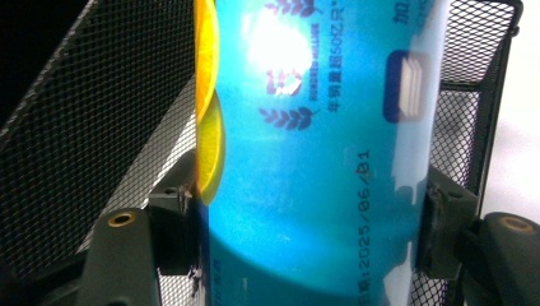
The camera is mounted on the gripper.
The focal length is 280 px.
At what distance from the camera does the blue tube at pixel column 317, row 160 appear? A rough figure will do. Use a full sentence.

The estimated depth of the blue tube at pixel column 317, row 160 from the camera is 0.05 meters.

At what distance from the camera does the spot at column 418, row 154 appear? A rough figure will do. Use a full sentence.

The estimated depth of the spot at column 418, row 154 from the camera is 0.06 meters.

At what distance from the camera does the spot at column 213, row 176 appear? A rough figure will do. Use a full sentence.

The estimated depth of the spot at column 213, row 176 from the camera is 0.06 meters.

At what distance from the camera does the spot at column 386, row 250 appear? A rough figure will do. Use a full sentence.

The estimated depth of the spot at column 386, row 250 from the camera is 0.06 meters.

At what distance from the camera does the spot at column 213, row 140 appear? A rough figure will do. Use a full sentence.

The estimated depth of the spot at column 213, row 140 from the camera is 0.06 meters.

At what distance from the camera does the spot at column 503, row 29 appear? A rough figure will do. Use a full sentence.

The estimated depth of the spot at column 503, row 29 from the camera is 0.14 meters.

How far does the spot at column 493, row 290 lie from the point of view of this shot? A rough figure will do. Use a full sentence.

Measured from the camera, the spot at column 493, row 290 is 0.06 meters away.

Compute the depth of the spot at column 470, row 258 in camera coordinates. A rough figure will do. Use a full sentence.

Seen from the camera, the spot at column 470, row 258 lies at a depth of 0.07 meters.

